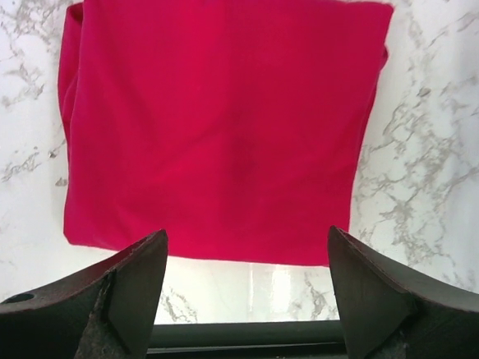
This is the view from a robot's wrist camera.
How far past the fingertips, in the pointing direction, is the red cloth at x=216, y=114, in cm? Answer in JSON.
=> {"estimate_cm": 14}
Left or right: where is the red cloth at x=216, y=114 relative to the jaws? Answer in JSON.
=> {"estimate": "left"}
